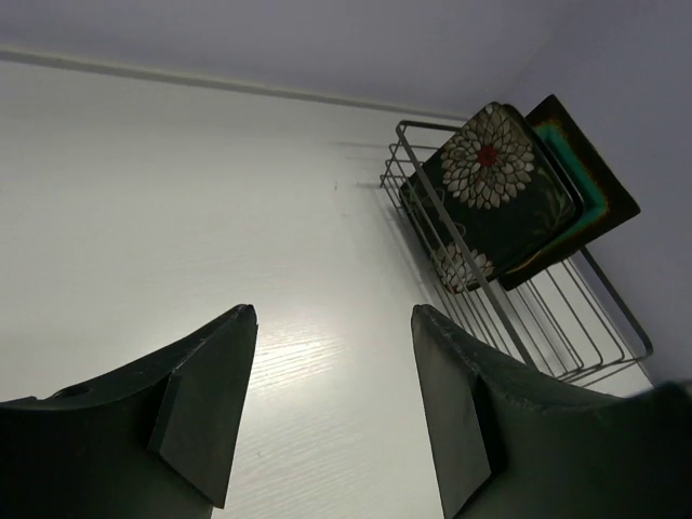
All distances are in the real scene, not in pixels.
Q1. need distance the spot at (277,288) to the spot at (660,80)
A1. 0.721 m

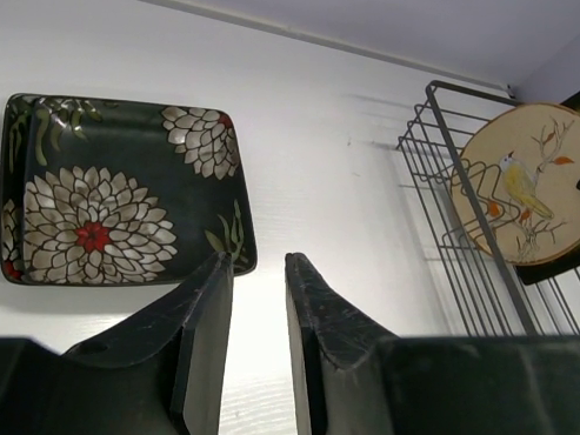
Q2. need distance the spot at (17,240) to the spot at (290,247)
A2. 0.255 m

